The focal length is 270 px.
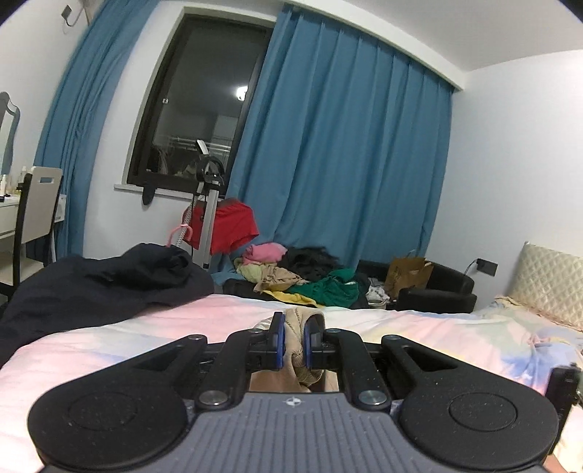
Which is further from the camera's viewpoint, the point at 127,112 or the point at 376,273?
the point at 376,273

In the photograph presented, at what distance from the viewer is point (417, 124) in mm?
1833

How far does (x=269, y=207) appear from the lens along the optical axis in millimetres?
1648

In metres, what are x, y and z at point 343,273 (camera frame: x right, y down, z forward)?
(0.277, 0.109, 1.522)

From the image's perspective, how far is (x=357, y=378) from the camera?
0.222ft

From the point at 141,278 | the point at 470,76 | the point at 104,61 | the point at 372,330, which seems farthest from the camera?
the point at 470,76

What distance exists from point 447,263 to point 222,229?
1.67 meters

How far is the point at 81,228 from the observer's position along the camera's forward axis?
4.497 ft

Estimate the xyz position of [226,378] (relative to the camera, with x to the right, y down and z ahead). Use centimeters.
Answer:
(-1.9, 3.4, 6.8)

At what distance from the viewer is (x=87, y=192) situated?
1.35m

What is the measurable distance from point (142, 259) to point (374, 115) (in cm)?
185.5

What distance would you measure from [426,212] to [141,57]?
251.9cm

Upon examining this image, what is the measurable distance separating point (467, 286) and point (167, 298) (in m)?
1.80

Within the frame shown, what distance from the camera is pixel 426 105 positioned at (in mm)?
1810

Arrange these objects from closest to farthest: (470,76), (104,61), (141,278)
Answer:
(141,278) → (104,61) → (470,76)

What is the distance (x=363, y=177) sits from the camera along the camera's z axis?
1.83 meters

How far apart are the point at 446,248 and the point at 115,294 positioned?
2.15 meters

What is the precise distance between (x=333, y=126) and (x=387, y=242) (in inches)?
37.68

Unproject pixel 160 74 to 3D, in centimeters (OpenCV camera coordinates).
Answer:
(-95.7, -128.2, 143.9)

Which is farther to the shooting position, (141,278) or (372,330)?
(372,330)

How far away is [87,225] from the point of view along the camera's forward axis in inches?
55.82

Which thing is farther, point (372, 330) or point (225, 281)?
point (225, 281)

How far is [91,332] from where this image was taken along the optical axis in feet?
1.20
